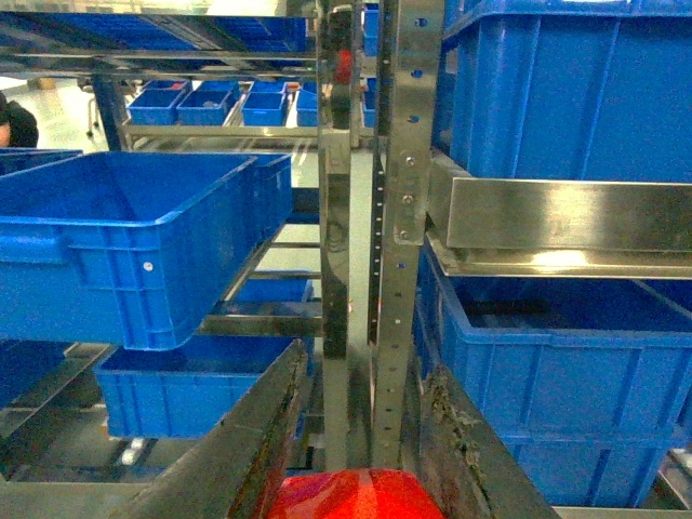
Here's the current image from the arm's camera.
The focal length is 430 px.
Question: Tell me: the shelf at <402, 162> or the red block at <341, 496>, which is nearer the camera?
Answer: The red block

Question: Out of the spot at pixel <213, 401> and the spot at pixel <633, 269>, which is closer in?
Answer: The spot at pixel <633, 269>

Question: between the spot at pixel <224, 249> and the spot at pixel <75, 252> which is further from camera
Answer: The spot at pixel <224, 249>

